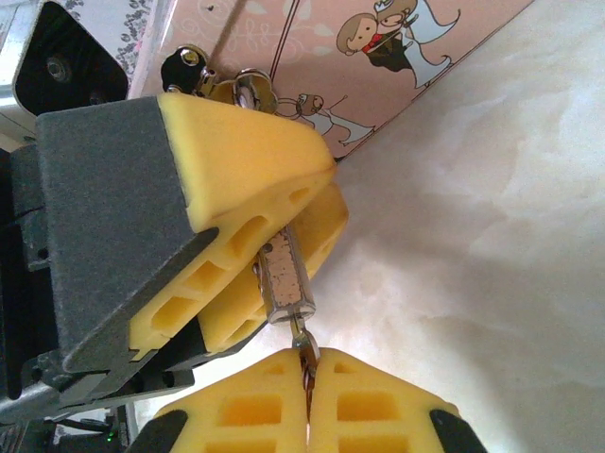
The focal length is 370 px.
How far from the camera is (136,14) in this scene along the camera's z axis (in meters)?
0.649

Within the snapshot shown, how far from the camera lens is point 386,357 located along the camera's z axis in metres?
0.123

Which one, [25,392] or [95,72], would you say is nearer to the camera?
[25,392]

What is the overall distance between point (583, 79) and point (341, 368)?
89 millimetres

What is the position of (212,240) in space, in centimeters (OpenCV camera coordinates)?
(-1.8, 0.2, 7.4)

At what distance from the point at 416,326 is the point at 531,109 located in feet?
0.227

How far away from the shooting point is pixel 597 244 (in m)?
0.079

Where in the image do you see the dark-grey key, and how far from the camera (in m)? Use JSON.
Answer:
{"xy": [302, 344], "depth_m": 0.090}

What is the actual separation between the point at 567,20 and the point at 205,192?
101 millimetres

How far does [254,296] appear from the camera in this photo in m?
0.114

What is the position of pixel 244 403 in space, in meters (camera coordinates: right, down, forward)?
(-0.011, 0.033, 0.071)

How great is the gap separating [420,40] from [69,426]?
20.30 inches

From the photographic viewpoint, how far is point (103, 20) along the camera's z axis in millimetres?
626

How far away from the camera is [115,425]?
1.452 feet

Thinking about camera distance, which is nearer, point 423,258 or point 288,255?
point 288,255

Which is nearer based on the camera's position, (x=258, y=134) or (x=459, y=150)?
(x=258, y=134)

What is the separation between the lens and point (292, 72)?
114 millimetres

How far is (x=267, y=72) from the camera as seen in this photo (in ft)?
0.369
